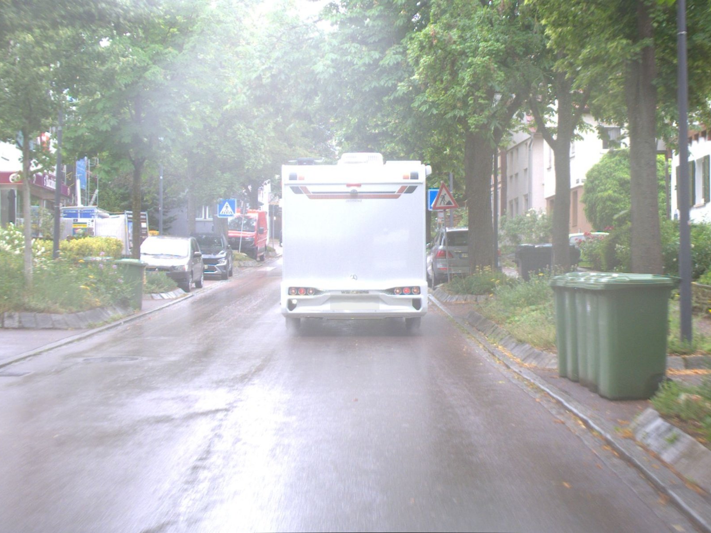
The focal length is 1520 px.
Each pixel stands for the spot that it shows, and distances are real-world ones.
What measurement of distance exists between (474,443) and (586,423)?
1299 mm

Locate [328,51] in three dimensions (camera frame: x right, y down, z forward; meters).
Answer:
(-0.61, -4.70, 33.58)

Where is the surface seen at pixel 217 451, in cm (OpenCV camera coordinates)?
(-98, 130, 1078)

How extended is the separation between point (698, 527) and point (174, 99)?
1212 inches

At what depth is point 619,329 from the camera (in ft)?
42.6

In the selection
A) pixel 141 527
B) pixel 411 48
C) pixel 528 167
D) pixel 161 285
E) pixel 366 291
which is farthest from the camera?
pixel 528 167

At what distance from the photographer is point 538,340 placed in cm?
1869

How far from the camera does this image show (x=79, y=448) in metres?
10.9

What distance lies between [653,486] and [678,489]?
23 centimetres

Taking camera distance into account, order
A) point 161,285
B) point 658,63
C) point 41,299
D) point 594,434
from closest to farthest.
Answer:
point 594,434
point 658,63
point 41,299
point 161,285

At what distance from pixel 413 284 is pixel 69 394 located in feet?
29.2

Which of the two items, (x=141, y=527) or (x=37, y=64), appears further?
(x=37, y=64)

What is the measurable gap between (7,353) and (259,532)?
1184 cm

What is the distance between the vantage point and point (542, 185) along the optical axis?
67.5 m

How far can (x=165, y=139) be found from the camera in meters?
39.1

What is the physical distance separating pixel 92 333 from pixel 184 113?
566 inches

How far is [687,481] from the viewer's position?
29.3ft

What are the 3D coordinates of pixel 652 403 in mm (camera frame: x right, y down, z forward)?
(2518, 1157, 12879)

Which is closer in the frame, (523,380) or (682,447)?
(682,447)

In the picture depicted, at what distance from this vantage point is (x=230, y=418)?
12.8 metres

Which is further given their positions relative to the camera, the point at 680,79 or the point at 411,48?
the point at 411,48

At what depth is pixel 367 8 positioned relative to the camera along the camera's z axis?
3487 centimetres

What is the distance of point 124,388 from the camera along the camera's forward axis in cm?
1529
